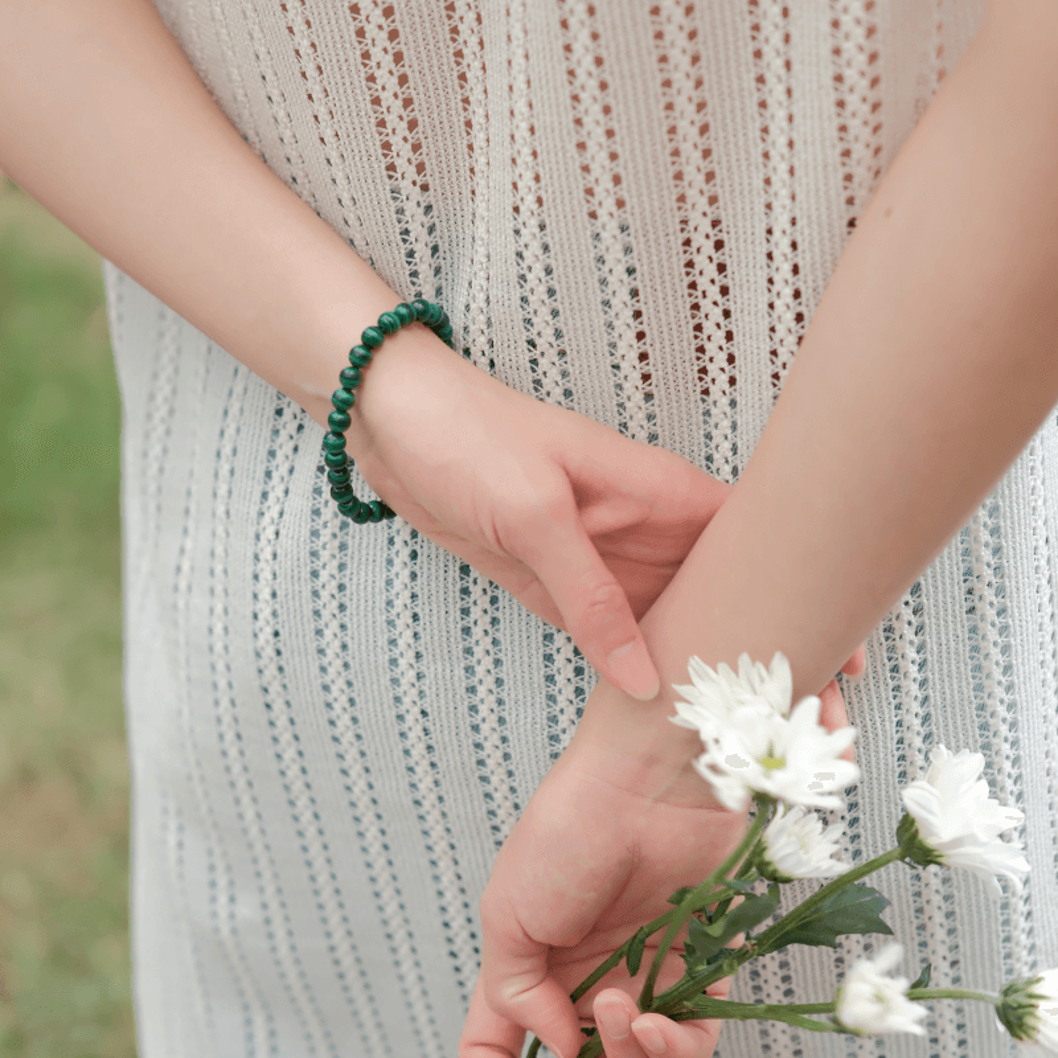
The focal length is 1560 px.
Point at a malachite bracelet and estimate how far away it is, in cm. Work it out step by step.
Location: (349, 398)
Endpoints: (339, 509), (402, 303)
Apparent size = sqrt((402 - 339)^2 + (509 - 303)^2) = 215 px
Actual size ≈ 6.6 cm
Depth = focal length * actual size / apparent size = 1560 * 6.6 / 215 = 47.9 cm
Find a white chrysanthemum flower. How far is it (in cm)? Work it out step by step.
Location: (763, 737)
Endpoints: (677, 687), (843, 788)
Apparent size = sqrt((843 - 677)^2 + (788 - 687)^2) = 194 px
Actual size ≈ 4.4 cm
Depth = focal length * actual size / apparent size = 1560 * 4.4 / 194 = 35.4 cm
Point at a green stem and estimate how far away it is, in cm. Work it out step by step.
Location: (769, 935)
Endpoints: (657, 1012), (898, 845)
Apparent size = sqrt((898 - 657)^2 + (1012 - 845)^2) = 293 px
Actual size ≈ 7.3 cm
Depth = focal length * actual size / apparent size = 1560 * 7.3 / 293 = 38.9 cm
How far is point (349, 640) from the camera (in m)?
0.52
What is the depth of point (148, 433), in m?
0.58
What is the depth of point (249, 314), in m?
0.48
